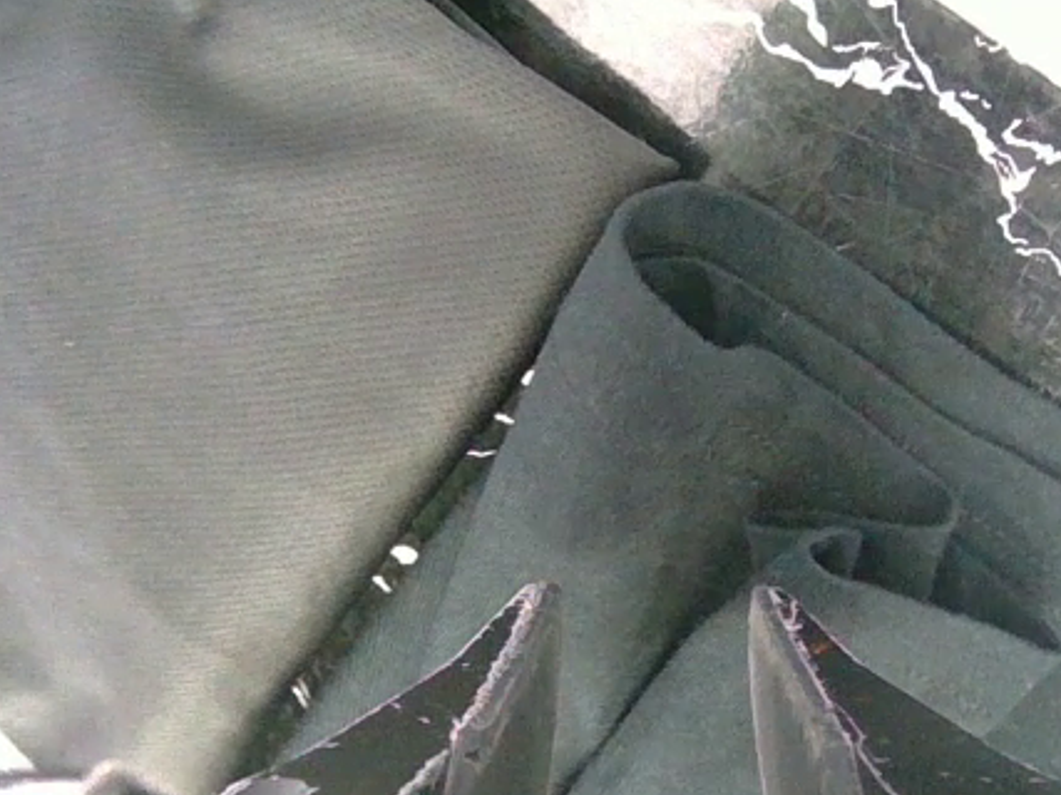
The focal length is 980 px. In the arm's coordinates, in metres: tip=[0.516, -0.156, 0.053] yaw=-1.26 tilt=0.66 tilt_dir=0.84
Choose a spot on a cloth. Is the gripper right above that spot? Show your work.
Cloth: pixel (744, 418)
Going straight down, the gripper lands at: (703, 556)
Error right in the picture ≈ 0.007 m
Error up in the picture ≈ 0.025 m
Picture right, in the arm's axes = (cos(yaw), sin(yaw)) = (cos(-1.26), sin(-1.26)) = (0.306, -0.952)
Picture up, in the arm's axes = (-sin(yaw), cos(yaw)) = (0.952, 0.306)
Move = error right * picture right + error up * picture up = 0.007 * (0.306, -0.952) + 0.025 * (0.952, 0.306) = (0.026, 0.001) m
Goal = tip + move = (0.516, -0.156) + (0.026, 0.001) = (0.542, -0.155) m
Length of the move = sqrt(0.026^2 + 0.001^2) = 0.026 m
Lined up (within 0.02 m)? 0.026 >= 0.02, so no
